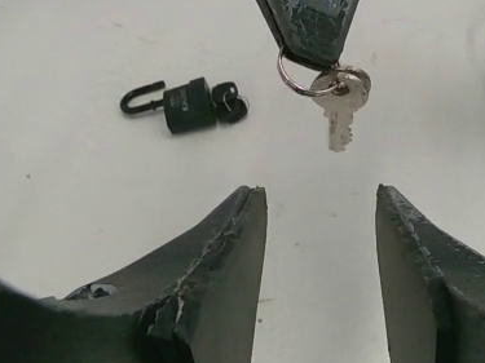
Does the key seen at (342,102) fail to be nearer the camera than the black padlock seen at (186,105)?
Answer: No
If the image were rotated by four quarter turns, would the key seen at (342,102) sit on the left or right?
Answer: Right
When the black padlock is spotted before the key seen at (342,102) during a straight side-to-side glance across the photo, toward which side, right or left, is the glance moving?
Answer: Right
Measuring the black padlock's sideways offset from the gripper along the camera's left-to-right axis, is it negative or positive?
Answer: Negative
